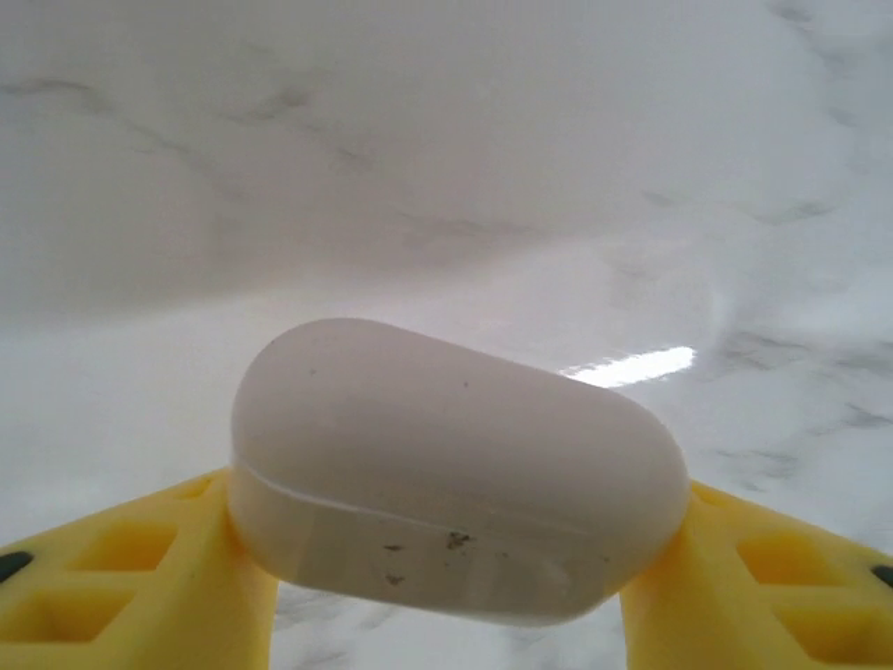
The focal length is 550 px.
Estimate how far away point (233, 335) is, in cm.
12.6
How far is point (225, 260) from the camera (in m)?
0.12
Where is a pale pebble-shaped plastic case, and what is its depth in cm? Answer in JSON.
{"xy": [416, 471], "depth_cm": 6.4}
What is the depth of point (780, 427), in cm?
16.2
